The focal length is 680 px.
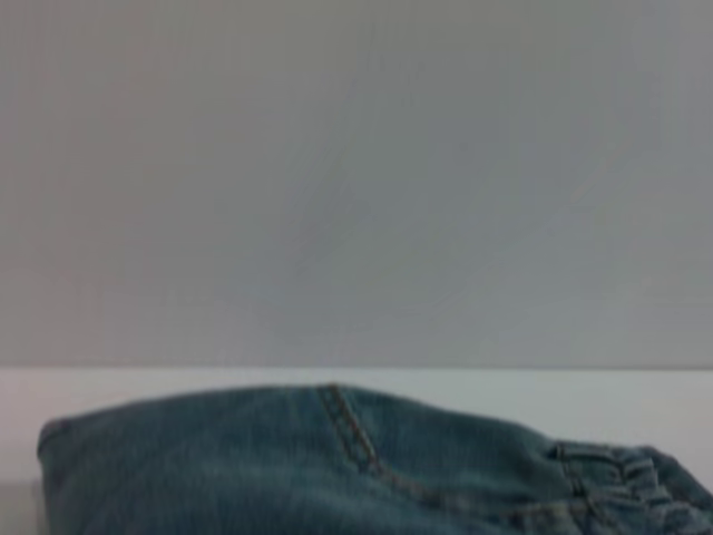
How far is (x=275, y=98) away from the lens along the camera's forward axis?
360 millimetres

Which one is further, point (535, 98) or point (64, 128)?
point (535, 98)

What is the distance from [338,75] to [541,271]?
8.94 inches

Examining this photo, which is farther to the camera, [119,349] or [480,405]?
[480,405]

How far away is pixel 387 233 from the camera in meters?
0.426

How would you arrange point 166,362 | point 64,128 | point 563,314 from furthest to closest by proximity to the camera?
point 563,314 > point 166,362 > point 64,128

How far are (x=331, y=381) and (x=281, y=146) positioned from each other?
152 mm

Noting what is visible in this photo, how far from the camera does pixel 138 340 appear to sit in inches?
14.76

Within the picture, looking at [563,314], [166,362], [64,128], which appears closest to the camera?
[64,128]

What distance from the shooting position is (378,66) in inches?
15.01

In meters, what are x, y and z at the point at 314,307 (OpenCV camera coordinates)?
(-0.022, 0.023, 0.422)

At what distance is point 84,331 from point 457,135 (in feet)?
0.805

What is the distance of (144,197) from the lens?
34.7cm

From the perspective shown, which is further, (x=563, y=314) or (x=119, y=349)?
(x=563, y=314)

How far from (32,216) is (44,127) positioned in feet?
0.141

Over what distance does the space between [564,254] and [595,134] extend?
90mm

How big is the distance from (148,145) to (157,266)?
6.6cm

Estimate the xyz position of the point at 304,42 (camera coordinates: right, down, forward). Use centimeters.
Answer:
(-2.3, -11.9, 35.6)

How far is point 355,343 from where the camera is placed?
449 millimetres

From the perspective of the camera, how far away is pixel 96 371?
14.42 inches

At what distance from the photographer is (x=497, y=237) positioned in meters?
0.472

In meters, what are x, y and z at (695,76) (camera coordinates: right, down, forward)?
(0.253, -0.142, 0.501)

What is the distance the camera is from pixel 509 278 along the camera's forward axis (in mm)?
492
